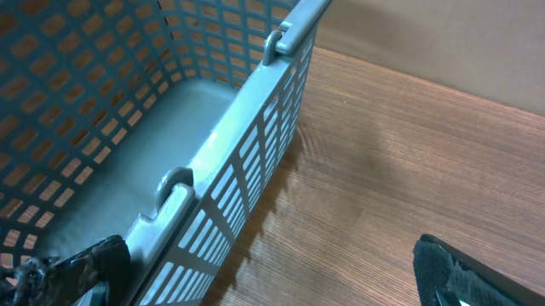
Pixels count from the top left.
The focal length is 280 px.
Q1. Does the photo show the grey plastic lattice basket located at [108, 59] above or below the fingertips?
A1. Above.

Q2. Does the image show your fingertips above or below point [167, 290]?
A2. Above.

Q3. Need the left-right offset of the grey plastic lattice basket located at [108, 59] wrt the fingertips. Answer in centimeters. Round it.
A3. Left 21 centimeters.

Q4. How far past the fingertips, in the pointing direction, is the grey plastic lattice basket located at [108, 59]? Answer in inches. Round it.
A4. 12 inches.

